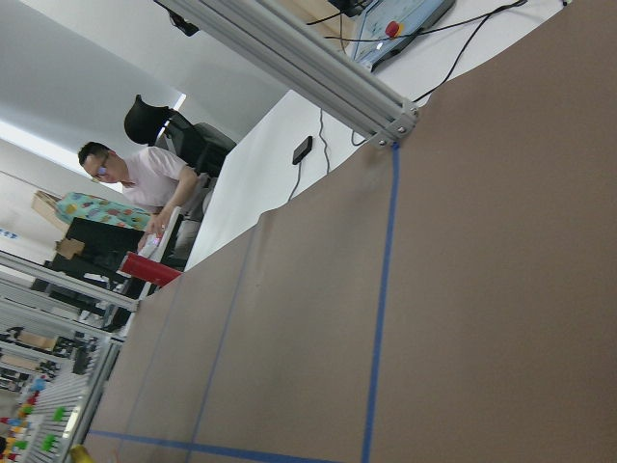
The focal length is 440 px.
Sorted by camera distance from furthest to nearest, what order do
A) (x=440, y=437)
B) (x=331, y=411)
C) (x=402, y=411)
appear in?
(x=331, y=411) > (x=402, y=411) > (x=440, y=437)

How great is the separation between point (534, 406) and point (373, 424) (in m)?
0.134

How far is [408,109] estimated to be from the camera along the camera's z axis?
0.503m

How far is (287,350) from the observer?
1.640 feet

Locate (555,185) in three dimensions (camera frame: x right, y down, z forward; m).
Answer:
(0.186, -0.033, 0.334)

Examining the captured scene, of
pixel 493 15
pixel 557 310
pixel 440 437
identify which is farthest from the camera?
pixel 493 15

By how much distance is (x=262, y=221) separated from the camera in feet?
2.289

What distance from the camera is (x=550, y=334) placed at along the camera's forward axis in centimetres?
28.9

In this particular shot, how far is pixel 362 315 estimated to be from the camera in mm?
431

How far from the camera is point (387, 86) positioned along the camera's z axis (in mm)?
493

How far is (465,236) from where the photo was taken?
37.8 centimetres

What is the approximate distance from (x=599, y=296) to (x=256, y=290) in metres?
0.422

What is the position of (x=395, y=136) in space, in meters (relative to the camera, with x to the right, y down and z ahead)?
(0.102, -0.110, 0.522)

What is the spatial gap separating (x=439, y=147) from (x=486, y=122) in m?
0.053

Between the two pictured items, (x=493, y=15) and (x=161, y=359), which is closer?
(x=493, y=15)

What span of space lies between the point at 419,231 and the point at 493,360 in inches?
5.73

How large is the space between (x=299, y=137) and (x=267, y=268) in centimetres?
46.5

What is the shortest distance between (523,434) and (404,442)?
9.2cm

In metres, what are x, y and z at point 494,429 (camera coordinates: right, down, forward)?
(0.121, 0.130, 0.290)

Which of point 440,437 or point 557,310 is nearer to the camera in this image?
point 557,310

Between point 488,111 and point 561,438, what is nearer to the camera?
point 561,438

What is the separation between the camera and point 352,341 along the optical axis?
427 mm

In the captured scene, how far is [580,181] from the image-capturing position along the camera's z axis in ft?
1.050
